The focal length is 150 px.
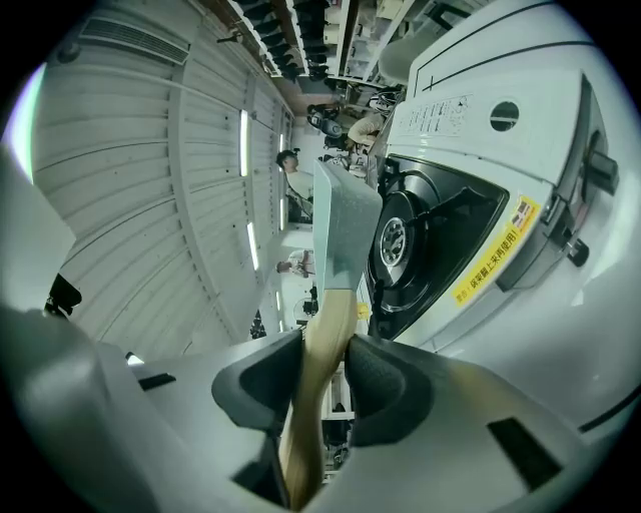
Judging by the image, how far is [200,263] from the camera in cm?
205.1

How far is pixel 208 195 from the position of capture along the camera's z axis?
2.178 m

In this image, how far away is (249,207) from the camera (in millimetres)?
3661

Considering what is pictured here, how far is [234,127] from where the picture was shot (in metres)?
2.266

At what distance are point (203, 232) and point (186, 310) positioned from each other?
52.34 inches

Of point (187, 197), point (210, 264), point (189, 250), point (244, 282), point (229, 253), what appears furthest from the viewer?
point (244, 282)

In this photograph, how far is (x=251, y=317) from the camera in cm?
410.6

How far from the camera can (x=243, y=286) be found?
158.01 inches

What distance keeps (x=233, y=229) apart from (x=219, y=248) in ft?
2.144

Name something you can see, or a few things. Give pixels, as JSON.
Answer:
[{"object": "round burner", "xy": [392, 235]}, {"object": "pan", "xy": [346, 225]}]

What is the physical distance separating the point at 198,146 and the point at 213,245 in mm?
1765

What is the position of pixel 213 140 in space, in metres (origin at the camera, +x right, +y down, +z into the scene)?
(-1.883, -2.036, 1.873)

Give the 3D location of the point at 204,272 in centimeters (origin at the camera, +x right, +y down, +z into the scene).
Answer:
(-197.9, 22.4, 215.6)

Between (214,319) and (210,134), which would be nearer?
(210,134)

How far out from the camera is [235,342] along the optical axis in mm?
3453

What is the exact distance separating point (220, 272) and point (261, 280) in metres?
2.080

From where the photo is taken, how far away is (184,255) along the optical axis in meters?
1.838
